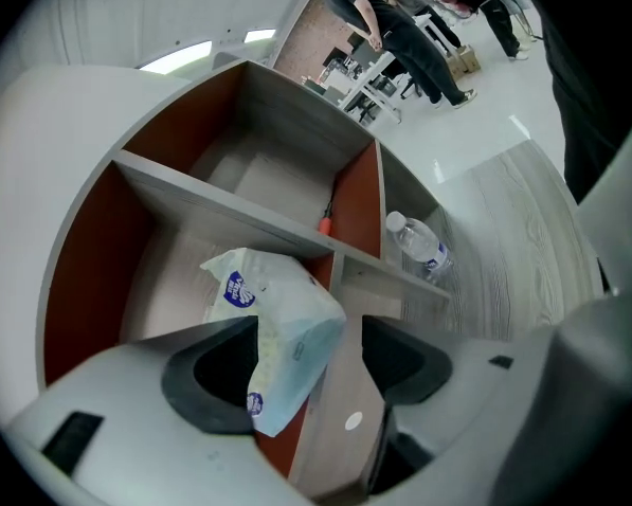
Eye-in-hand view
closer to camera: the point at (451, 267) or the point at (256, 312)?
A) the point at (451, 267)
B) the point at (256, 312)
B
Distance from the point at (451, 267) to the point at (398, 293)?
A) 156 mm
B) 109 mm
A
Distance from the point at (177, 272) to the point at (256, 312)?
A) 156 mm
B) 222 mm
C) 109 mm
A
Hey, which is nearer the camera, the point at (177, 272) or the point at (249, 226)?
A) the point at (249, 226)
B) the point at (177, 272)
A
